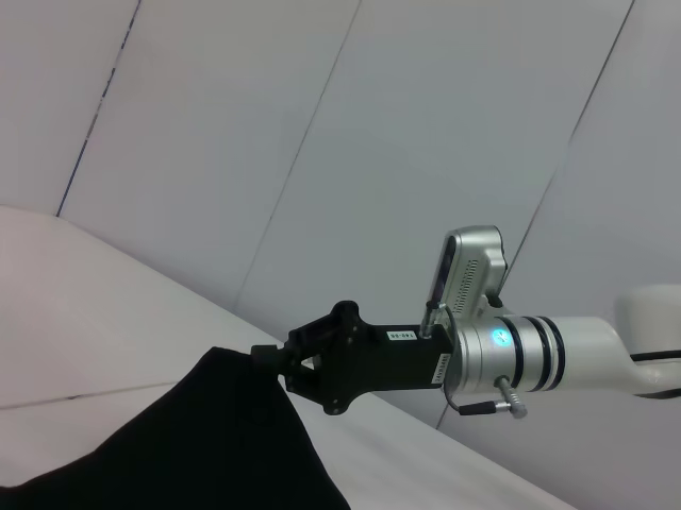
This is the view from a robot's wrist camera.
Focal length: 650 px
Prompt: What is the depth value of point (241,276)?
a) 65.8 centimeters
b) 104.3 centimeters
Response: b)

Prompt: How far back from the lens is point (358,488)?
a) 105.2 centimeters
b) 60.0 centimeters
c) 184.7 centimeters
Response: b)

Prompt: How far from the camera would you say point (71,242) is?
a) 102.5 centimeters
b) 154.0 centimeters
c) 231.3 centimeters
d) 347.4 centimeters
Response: a)

